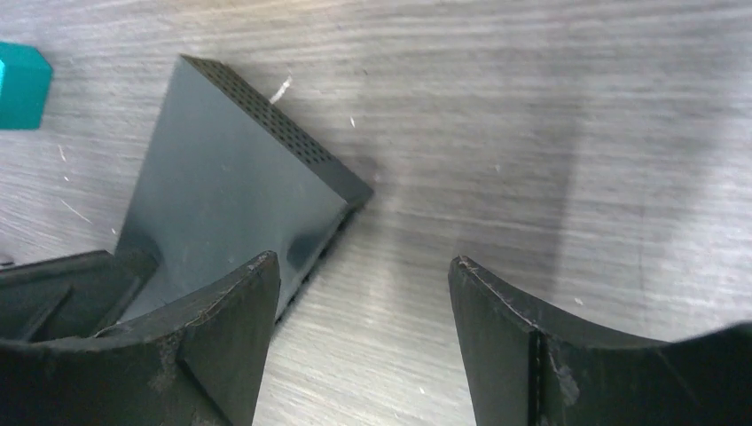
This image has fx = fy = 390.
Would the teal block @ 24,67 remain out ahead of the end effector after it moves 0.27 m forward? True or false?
False.

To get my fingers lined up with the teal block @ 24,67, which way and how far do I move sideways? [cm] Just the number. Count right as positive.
-20.6

